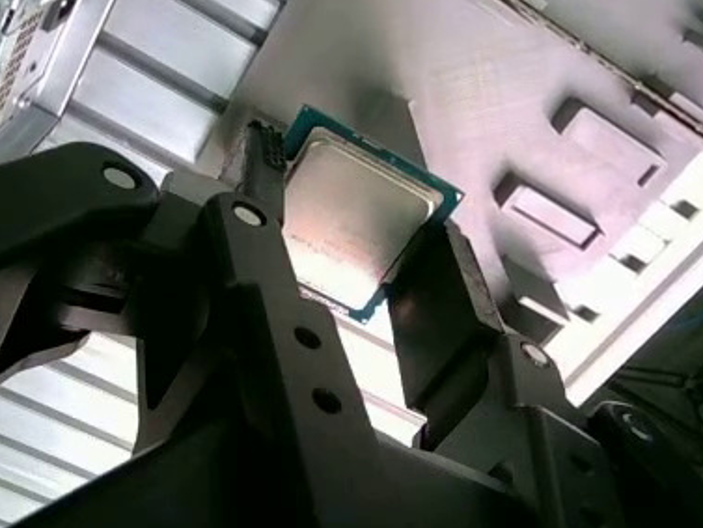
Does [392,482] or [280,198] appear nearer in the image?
[392,482]

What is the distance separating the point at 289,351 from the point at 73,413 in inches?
16.81

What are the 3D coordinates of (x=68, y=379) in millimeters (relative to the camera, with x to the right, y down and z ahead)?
(-179, 73, 453)

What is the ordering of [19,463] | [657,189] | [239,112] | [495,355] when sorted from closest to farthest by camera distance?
1. [495,355]
2. [239,112]
3. [657,189]
4. [19,463]

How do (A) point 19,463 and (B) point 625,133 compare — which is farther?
(A) point 19,463

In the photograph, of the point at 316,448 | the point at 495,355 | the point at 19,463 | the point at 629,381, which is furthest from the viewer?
the point at 629,381

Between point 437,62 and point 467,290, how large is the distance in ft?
0.80

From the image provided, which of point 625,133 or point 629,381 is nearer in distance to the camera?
point 625,133

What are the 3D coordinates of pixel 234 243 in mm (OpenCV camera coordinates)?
(-17, -3, 104)

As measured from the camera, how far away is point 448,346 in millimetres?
137

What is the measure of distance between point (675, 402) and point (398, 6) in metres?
1.33

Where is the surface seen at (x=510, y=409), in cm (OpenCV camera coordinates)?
(2.3, 2.2, 11.1)

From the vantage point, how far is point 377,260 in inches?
6.32

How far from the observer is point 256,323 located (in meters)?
0.09

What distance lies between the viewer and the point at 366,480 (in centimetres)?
7.5

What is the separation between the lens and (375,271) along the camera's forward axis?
0.16m

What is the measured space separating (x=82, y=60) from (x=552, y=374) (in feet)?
0.98

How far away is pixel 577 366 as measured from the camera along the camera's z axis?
466 mm

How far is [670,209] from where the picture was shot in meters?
0.41

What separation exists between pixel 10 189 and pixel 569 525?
3.17 inches

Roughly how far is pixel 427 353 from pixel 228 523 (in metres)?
0.08

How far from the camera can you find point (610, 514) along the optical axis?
92 mm

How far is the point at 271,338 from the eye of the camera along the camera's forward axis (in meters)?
0.09
